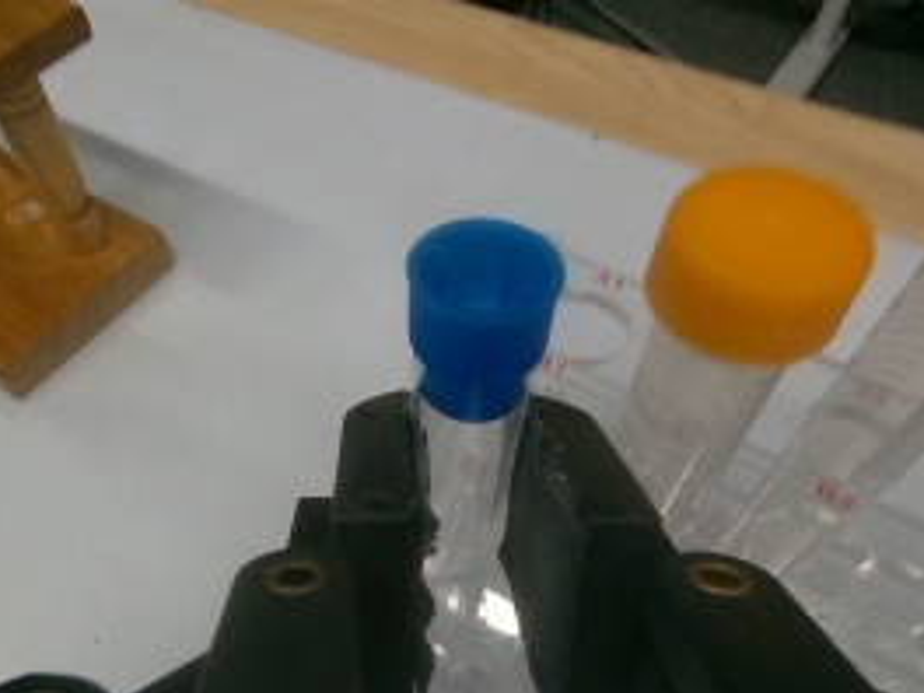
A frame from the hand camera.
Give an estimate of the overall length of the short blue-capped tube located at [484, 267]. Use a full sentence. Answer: Physically, the short blue-capped tube located at [484, 267] is about 1.9 centimeters in length.
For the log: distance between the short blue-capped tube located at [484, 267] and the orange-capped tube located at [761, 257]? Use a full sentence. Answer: A string stretched from the short blue-capped tube located at [484, 267] to the orange-capped tube located at [761, 257] would measure 3.1 centimeters.
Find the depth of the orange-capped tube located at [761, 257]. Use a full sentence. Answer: Looking through the camera, the orange-capped tube located at [761, 257] is about 7.5 centimeters away.
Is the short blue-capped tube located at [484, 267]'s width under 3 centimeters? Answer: Yes
